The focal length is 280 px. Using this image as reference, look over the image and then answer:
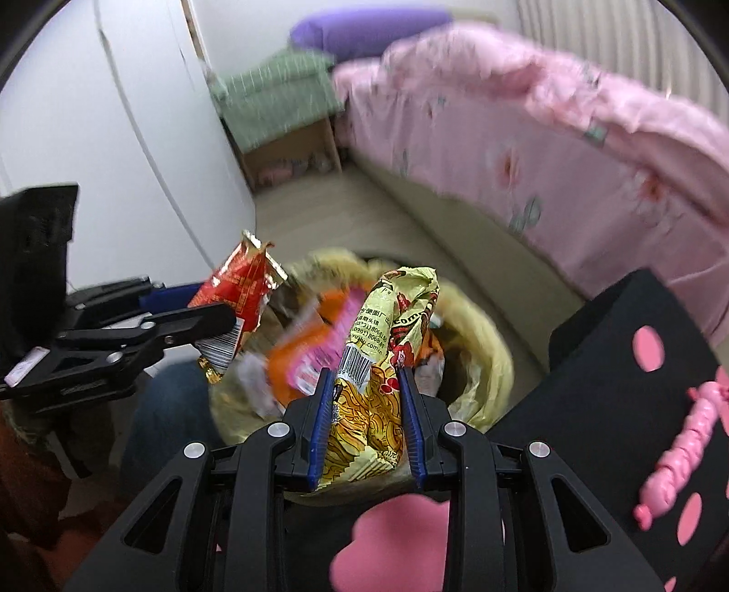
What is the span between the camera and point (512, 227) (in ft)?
1.80

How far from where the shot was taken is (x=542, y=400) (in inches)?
5.50

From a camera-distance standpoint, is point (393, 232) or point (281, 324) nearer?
point (281, 324)

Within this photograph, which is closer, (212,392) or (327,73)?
(212,392)

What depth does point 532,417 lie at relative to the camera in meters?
0.13

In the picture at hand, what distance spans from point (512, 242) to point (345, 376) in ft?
1.91

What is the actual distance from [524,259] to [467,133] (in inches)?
12.43

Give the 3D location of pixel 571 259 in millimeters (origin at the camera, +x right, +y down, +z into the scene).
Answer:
(371, -69, 406)

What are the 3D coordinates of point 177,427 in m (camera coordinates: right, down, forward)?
(-0.196, 0.135, 0.223)

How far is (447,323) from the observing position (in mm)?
214

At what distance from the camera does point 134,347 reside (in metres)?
0.09

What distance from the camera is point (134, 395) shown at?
24.4 cm

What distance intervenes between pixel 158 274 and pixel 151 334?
38.3 centimetres

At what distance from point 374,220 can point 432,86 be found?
2.212ft

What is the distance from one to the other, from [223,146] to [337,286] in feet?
4.22

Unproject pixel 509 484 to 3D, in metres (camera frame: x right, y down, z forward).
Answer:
(0.042, 0.053, 0.060)

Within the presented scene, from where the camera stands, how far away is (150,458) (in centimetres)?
18.8

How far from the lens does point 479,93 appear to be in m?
0.45

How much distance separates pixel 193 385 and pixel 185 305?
0.551 feet

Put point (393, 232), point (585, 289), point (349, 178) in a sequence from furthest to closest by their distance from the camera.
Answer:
1. point (349, 178)
2. point (393, 232)
3. point (585, 289)

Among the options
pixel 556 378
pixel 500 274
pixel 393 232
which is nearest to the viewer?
pixel 556 378

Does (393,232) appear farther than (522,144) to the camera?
Yes

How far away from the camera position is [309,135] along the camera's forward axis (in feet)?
5.38
